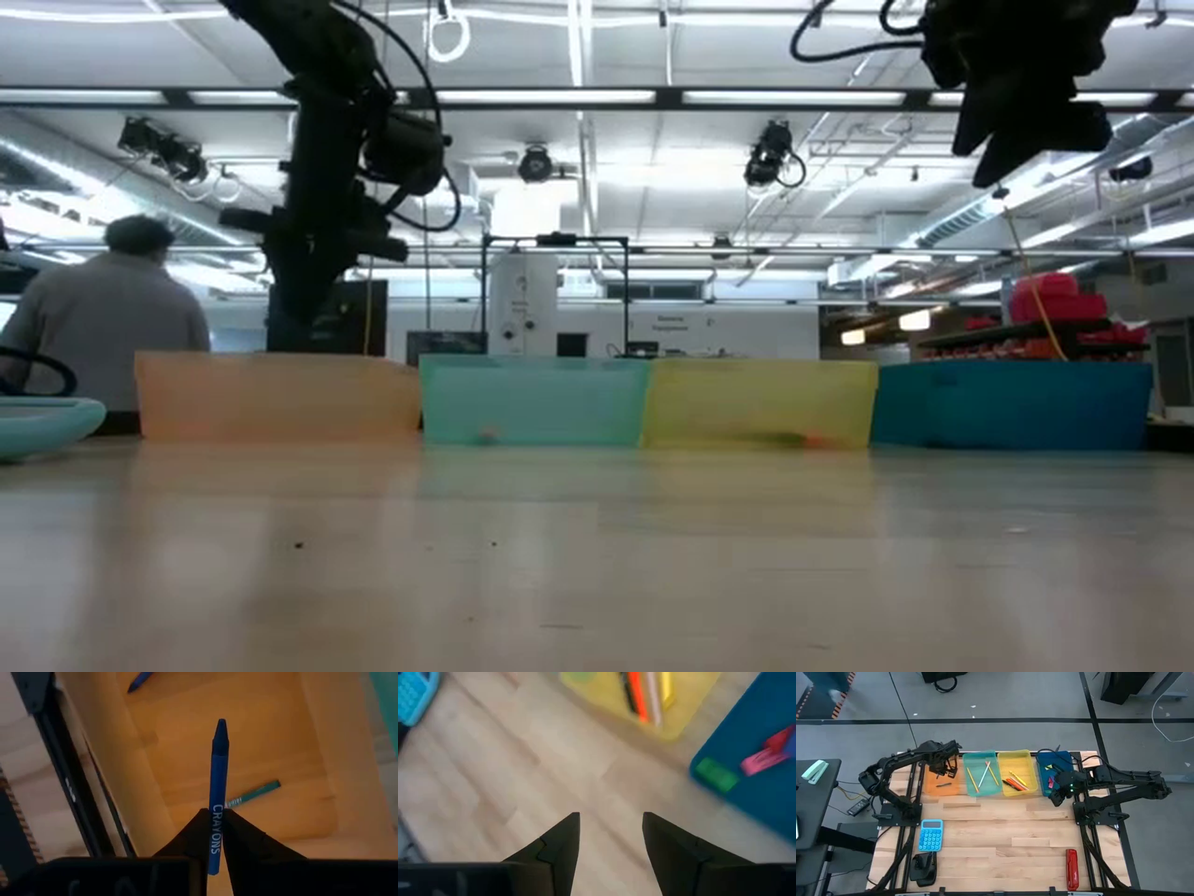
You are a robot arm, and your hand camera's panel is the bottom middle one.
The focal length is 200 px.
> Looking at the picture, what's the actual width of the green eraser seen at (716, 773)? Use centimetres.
Probably around 3.2 cm.
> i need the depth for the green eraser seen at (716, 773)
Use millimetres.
Around 260 mm.
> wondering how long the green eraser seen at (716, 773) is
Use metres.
0.050 m end to end.
